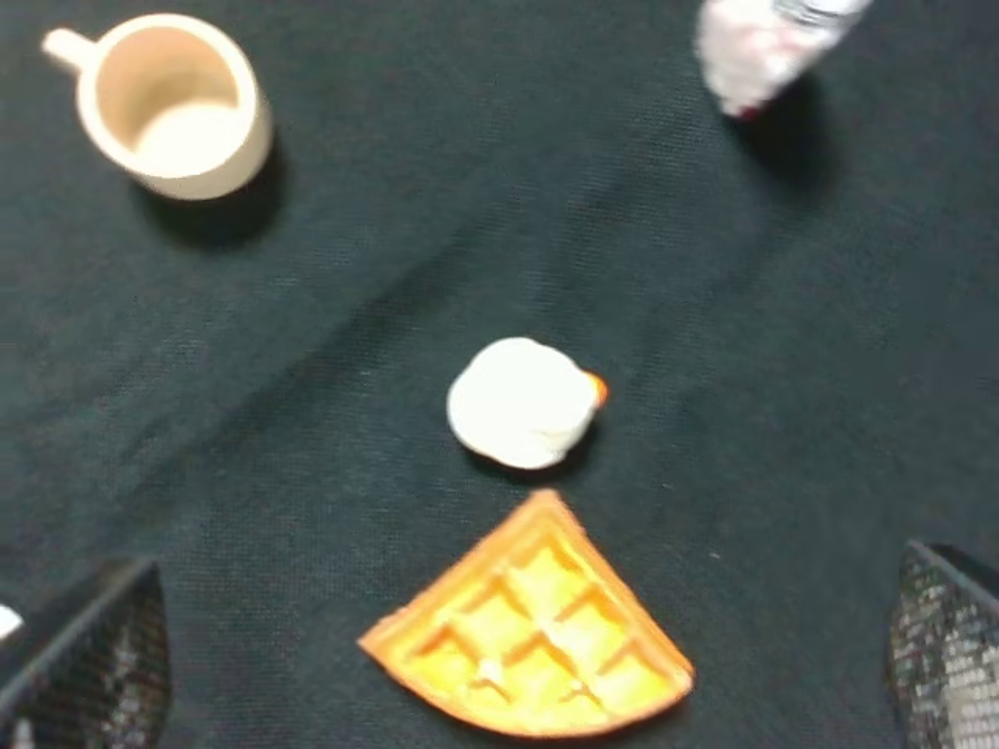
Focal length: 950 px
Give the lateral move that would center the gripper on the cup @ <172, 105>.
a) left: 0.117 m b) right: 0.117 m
a
